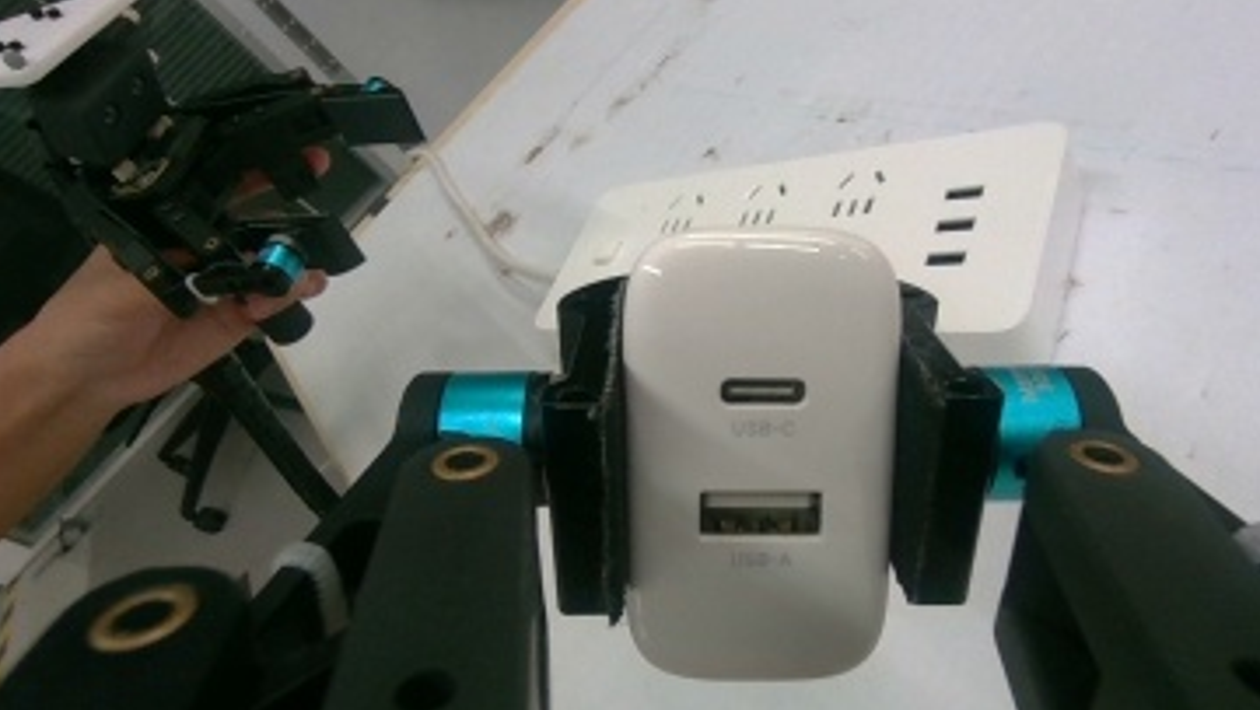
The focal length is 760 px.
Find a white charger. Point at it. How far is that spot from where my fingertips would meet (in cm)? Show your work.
Where the fingertips would meet: at (738, 424), depth: about 11.2 cm
White charger: at (761, 442), depth: about 9.5 cm
Forward = object depth - fingertip depth = 9.5 - 11.2 = -1.7 cm
Right of the fingertips: about 0.1 cm
Down from the fingertips: about 0.1 cm
Straight-line distance = sqrt(forward^2 + right^2 + down^2) = sqrt((-1.7)^2 + 0.1^2 + 0.1^2) = 1.7 cm
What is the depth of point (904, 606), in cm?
21.8
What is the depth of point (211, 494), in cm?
208.6
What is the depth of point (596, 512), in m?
0.087
